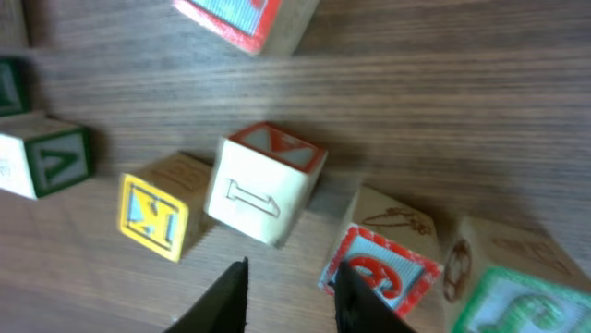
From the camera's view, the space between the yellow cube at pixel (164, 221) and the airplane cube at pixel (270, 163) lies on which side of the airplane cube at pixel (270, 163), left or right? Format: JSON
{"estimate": "left"}
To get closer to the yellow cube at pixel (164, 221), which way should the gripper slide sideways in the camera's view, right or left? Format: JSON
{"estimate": "left"}
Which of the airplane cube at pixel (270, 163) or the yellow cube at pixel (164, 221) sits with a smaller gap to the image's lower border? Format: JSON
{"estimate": "the yellow cube"}
